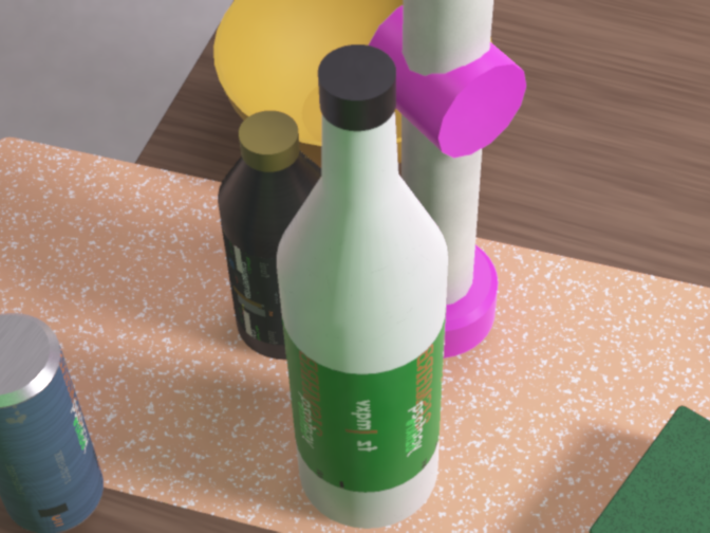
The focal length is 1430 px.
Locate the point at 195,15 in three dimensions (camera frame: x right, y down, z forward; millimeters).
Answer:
(-248, -391, 2239)

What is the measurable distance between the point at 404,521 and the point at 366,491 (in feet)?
0.151

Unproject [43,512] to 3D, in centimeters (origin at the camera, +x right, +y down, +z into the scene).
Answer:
(-15.9, 12.6, 73.8)

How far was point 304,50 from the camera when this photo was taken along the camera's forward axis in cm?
95.8

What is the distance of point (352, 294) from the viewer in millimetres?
604

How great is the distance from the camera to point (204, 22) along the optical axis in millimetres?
2228

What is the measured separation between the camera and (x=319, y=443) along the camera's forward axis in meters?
0.704

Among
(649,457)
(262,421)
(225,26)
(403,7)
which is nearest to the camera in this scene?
(403,7)

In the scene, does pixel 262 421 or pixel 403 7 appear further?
pixel 262 421

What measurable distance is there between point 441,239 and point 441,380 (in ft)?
0.308

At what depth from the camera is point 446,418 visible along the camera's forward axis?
31.47 inches

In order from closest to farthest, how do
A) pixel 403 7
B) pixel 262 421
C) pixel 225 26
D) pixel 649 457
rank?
pixel 403 7 < pixel 649 457 < pixel 262 421 < pixel 225 26

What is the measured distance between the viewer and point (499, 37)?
0.984m

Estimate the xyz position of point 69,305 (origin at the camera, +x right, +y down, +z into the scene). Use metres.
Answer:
(-0.169, 0.023, 0.853)

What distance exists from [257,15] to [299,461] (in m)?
0.323

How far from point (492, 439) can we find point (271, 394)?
5.03 inches

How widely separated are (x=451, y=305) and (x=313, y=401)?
0.506ft

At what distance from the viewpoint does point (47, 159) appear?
3.030 ft

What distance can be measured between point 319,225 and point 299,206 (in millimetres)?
139

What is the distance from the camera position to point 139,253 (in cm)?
87.5

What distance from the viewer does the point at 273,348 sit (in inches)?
32.19

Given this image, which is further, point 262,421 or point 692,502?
point 262,421
